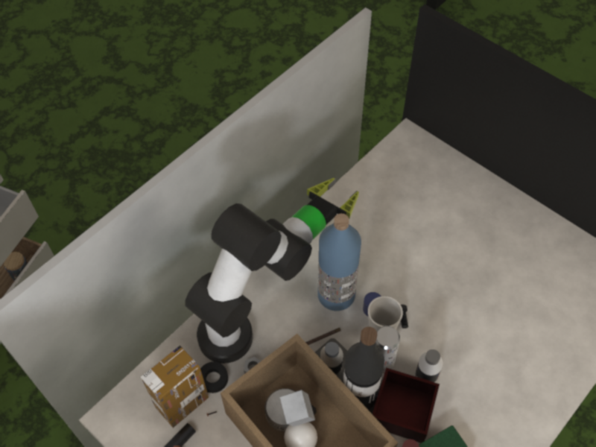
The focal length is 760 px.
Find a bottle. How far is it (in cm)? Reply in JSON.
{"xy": [364, 368], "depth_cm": 143.7}
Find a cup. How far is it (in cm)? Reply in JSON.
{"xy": [384, 312], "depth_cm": 167.8}
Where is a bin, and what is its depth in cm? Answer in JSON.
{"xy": [405, 404], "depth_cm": 160.9}
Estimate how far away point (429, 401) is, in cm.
161.2
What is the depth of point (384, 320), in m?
1.703
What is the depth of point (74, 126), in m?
3.166
